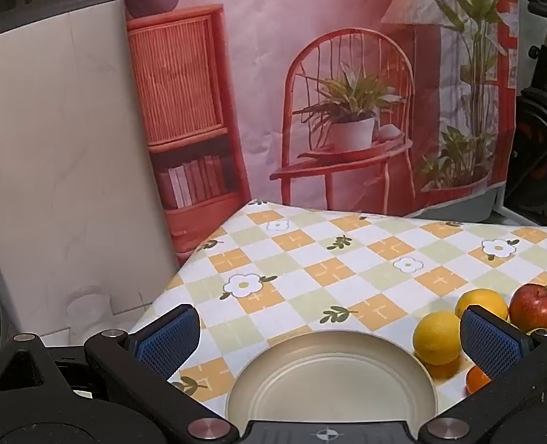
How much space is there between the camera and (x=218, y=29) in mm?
829

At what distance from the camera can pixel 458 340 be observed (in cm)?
37.1

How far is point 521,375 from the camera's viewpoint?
69 mm

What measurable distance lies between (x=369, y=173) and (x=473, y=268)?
0.65 m

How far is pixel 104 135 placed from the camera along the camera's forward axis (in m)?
1.11

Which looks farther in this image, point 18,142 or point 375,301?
point 18,142

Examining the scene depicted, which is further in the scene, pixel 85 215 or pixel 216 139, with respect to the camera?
pixel 85 215

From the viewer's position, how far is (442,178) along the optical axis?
4.167 feet

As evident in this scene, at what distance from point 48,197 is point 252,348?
958mm

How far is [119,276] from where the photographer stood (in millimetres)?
1295

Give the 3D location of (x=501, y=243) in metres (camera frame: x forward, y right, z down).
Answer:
(0.577, 0.362, 0.036)

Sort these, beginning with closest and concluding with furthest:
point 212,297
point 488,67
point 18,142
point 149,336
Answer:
point 149,336
point 212,297
point 18,142
point 488,67

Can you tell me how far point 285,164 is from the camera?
3.410 ft

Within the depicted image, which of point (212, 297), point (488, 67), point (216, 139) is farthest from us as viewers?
point (488, 67)

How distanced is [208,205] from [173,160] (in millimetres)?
148

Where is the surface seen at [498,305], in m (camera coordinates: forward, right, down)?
(0.396, 0.247, 0.096)

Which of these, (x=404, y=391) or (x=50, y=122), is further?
(x=50, y=122)

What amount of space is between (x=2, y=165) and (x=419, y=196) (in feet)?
4.33

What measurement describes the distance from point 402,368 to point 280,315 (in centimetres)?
17.8

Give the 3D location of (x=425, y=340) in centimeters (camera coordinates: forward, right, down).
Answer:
(37.8, 15.0, 12.1)

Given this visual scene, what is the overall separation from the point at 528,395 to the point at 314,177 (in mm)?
1040

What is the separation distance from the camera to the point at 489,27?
3.591 ft

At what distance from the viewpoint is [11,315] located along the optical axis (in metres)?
1.19
